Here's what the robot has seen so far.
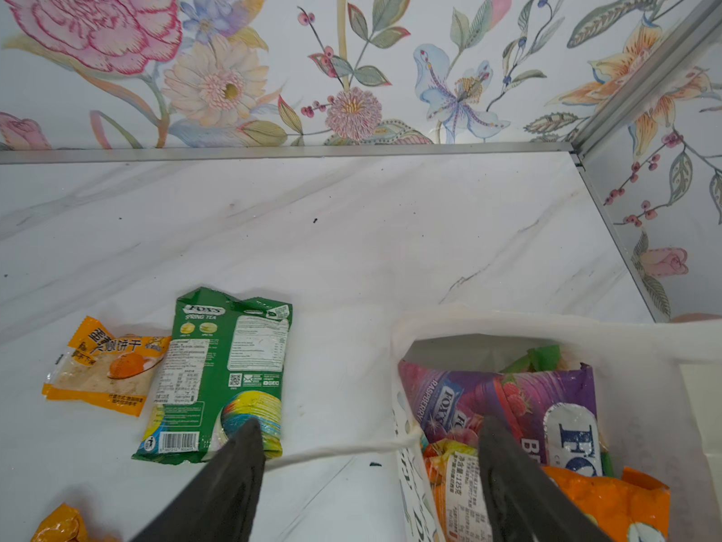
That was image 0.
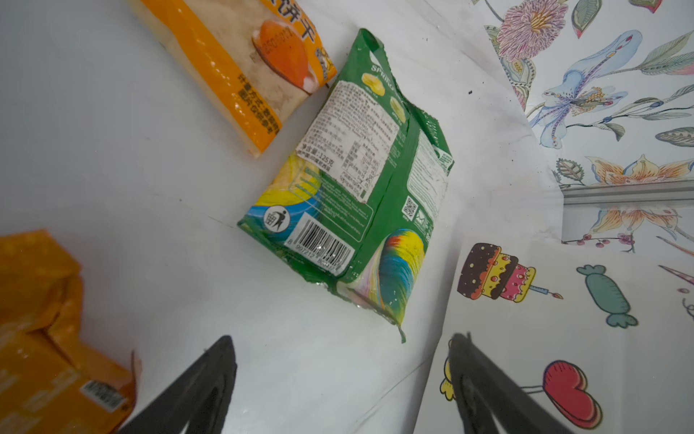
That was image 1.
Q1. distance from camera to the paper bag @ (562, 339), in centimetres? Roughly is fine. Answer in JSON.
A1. {"value_cm": 15}

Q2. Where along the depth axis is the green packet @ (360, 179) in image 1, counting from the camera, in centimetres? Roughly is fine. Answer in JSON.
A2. {"value_cm": 14}

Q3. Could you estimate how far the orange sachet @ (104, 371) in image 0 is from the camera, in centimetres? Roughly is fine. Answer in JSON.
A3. {"value_cm": 32}

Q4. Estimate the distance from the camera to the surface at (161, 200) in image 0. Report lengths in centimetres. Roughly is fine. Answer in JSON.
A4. {"value_cm": 42}

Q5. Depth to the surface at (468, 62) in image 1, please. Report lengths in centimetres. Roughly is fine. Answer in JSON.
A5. {"value_cm": 30}

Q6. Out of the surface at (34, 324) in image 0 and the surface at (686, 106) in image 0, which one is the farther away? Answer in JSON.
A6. {"value": "surface at (686, 106) in image 0"}

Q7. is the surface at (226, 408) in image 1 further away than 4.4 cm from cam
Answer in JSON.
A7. {"value": true}

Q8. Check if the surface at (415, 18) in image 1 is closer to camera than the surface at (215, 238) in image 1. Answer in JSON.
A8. {"value": false}

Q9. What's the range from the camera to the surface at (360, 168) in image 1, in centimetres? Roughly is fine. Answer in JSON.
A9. {"value_cm": 14}

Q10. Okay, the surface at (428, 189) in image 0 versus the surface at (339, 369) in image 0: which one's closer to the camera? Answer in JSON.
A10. {"value": "surface at (339, 369) in image 0"}

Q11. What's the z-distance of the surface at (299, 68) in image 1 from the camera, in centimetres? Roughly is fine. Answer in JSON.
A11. {"value_cm": 13}

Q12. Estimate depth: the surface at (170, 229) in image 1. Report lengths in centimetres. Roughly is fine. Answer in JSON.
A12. {"value_cm": 11}

